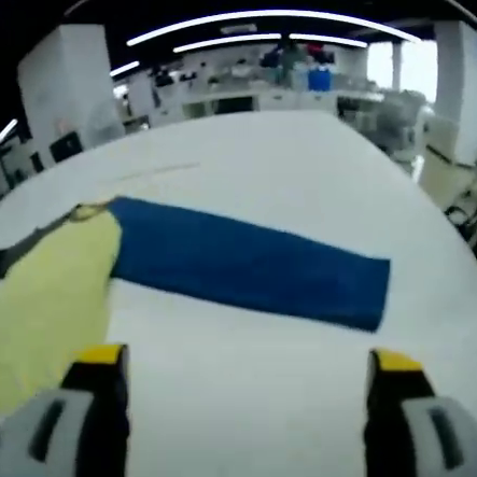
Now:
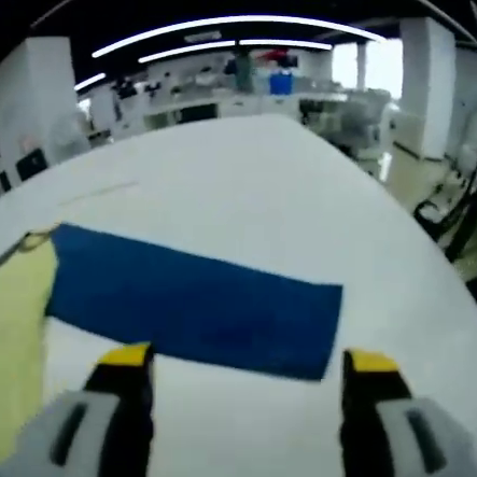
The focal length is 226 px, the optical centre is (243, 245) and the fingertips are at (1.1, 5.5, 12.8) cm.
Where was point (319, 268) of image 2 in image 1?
[368, 246]
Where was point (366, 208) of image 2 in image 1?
[405, 201]
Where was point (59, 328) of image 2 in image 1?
[126, 288]
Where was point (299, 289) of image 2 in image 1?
[352, 260]
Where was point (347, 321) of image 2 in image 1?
[392, 295]
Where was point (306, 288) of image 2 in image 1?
[358, 259]
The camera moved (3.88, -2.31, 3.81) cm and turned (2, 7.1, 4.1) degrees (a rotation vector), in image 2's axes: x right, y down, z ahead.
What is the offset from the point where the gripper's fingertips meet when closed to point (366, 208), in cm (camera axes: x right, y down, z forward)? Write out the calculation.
In image 1: (405, 201)
Lens distortion: too large to triangulate
Depth by eye ≈ 28.5 cm
Right of the camera ≈ 17.5 cm
Down from the camera ≈ -5.2 cm
Offset = (right, down, depth) − fingertips = (17.5, -5.2, 28.5) − (1.1, 5.5, 12.8) = (16.4, -10.7, 15.7) cm
Is that point where the fingertips would close? no
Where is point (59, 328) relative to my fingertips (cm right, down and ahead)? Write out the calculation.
In image 1: (126, 288)
Lens distortion: too large to triangulate
Depth by eye ≈ 17.1 cm
Right of the camera ≈ -19.7 cm
Down from the camera ≈ 9.0 cm
Offset = (right, down, depth) − fingertips = (-19.7, 9.0, 17.1) − (1.1, 5.5, 12.8) = (-20.8, 3.5, 4.3) cm
Is that point where the fingertips would close? no
